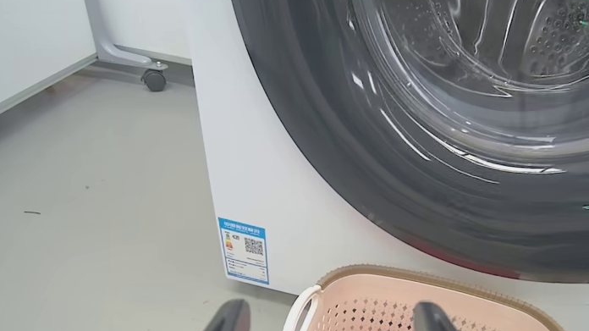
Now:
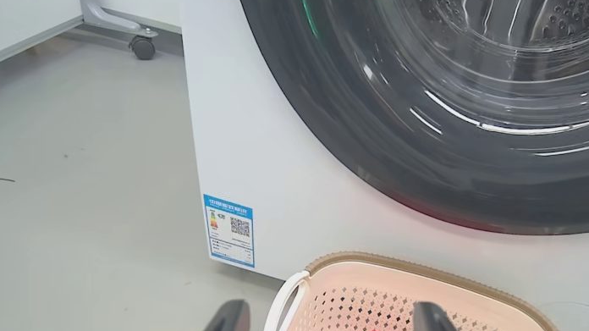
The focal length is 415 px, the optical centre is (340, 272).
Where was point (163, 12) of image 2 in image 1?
[172, 45]
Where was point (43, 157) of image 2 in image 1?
[66, 190]
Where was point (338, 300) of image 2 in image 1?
[351, 312]
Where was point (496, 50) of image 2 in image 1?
[485, 69]
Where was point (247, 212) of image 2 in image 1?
[260, 232]
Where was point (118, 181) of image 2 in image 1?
[136, 209]
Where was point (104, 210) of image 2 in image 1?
[125, 237]
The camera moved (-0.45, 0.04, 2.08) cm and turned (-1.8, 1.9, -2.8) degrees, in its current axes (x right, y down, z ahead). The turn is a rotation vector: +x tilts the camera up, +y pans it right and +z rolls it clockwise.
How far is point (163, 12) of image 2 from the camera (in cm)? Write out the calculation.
Match in image 1: (172, 45)
Lens distortion: too large to triangulate
Estimated depth ~ 87.4 cm
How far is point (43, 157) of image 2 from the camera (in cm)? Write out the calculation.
Match in image 1: (66, 190)
Lens distortion: too large to triangulate
Estimated depth ~ 61.8 cm
